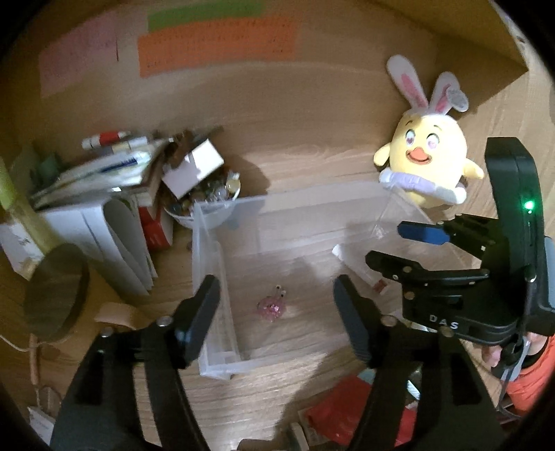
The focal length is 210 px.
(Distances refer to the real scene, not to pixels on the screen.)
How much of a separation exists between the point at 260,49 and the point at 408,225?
28.0 centimetres

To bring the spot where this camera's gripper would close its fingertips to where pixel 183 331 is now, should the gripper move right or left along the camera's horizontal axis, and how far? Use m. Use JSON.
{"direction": "left", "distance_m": 0.034}

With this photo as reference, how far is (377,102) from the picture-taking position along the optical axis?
1.016ft

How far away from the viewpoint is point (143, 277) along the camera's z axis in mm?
206

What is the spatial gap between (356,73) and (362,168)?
0.20 metres

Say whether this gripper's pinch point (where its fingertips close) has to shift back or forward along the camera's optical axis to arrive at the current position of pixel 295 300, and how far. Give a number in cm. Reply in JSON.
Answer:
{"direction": "forward", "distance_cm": 9.0}

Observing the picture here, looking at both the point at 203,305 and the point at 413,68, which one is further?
the point at 413,68

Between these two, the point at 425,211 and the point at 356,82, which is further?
the point at 425,211

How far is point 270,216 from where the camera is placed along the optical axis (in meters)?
0.24

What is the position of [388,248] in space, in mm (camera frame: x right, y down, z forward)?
(159, 34, 274)

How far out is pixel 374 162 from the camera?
395 mm

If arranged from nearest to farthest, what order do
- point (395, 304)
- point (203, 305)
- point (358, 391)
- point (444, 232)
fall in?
point (203, 305) < point (358, 391) < point (444, 232) < point (395, 304)

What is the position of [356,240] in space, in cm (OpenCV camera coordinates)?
(11.1, 2.3, 28.5)

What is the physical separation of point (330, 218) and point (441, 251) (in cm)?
15.1

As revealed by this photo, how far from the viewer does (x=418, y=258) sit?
0.23m

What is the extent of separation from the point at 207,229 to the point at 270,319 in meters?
0.12

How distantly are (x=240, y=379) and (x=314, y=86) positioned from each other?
379mm

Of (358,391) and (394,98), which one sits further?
(394,98)

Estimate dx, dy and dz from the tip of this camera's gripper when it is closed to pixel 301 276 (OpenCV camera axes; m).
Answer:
(0.030, 0.026, 0.113)

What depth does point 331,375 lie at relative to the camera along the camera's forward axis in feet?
0.53

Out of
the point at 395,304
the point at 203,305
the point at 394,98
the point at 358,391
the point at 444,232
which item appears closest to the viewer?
the point at 203,305

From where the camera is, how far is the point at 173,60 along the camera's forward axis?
0.611 ft

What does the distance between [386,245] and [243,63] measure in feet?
1.05

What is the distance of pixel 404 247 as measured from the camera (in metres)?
0.25

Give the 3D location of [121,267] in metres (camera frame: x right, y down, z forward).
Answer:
(-0.153, 0.043, 0.167)

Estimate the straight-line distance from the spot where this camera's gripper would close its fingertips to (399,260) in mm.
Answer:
97

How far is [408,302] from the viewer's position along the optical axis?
0.356 feet
